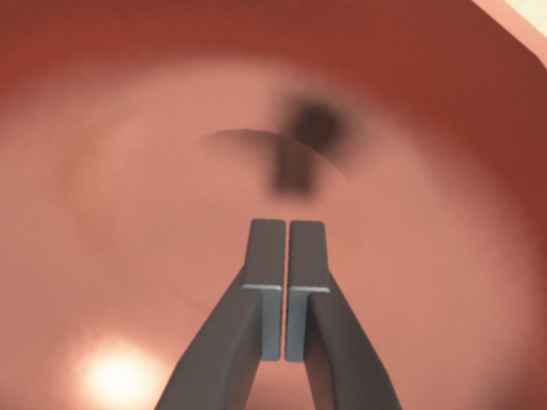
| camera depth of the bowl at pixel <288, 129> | 0.141 meters |
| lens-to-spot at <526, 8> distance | 0.124 meters |
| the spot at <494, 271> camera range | 0.137 meters |
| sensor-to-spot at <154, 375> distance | 0.180 meters |
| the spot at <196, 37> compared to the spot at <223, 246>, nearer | the spot at <196, 37> |
